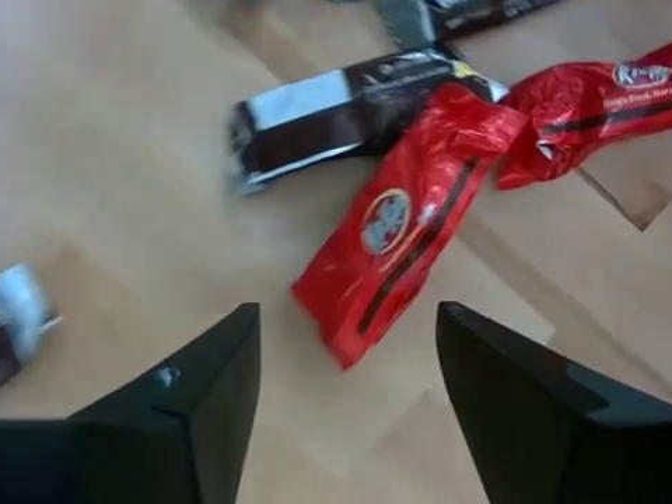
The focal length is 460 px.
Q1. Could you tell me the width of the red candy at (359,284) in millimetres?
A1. around 29 millimeters

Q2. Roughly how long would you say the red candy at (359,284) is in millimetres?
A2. around 85 millimeters

